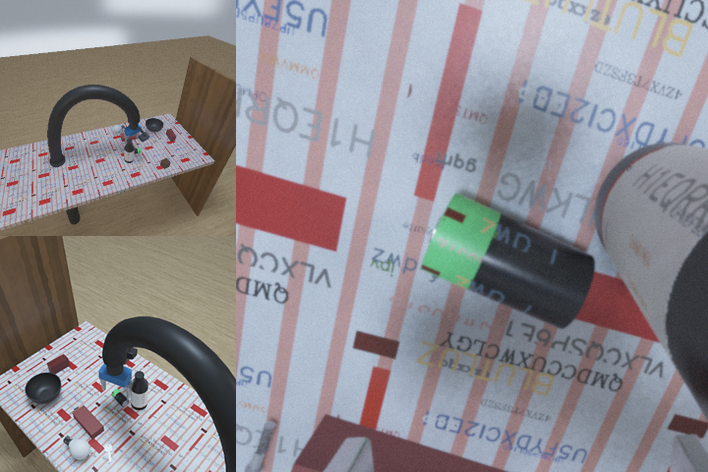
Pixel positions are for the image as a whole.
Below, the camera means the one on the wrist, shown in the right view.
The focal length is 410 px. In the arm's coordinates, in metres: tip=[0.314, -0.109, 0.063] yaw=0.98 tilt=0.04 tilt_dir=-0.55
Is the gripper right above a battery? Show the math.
Battery: pixel (509, 263)
Where the gripper would land: (522, 314)
Offset right in the image ~ -0.005 m
Offset up in the image ~ 0.038 m
Image right, in the arm's axes = (cos(yaw), sin(yaw)) = (cos(0.98), sin(0.98)) = (0.557, 0.830)
Image up, in the arm's axes = (-sin(yaw), cos(yaw)) = (-0.830, 0.557)
Move = offset right * image right + offset up * image up = -0.005 * (0.557, 0.830) + 0.038 * (-0.830, 0.557) = (-0.034, 0.017) m
New position = tip + move = (0.314, -0.109) + (-0.034, 0.017) = (0.280, -0.092) m
Distance to move = sqrt((-0.034)**2 + 0.017**2) = 0.038 m
Lined up (within 0.02 m)? 0.038 >= 0.02, so no
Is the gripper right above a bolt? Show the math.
Bolt: pixel (260, 452)
Where the gripper would land: (522, 314)
Offset right in the image ~ -0.132 m
Offset up in the image ~ -0.071 m
Image right, in the arm's axes = (cos(yaw), sin(yaw)) = (cos(0.98), sin(0.98)) = (0.557, 0.830)
Image up, in the arm's axes = (-sin(yaw), cos(yaw)) = (-0.830, 0.557)
Move = offset right * image right + offset up * image up = -0.132 * (0.557, 0.830) + (-0.071) * (-0.830, 0.557) = (-0.015, -0.149) m
New position = tip + move = (0.314, -0.109) + (-0.015, -0.149) = (0.299, -0.258) m
Distance to move = sqrt((-0.015)**2 + (-0.149)**2) = 0.150 m
Lined up (within 0.02 m)? 0.150 >= 0.02, so no
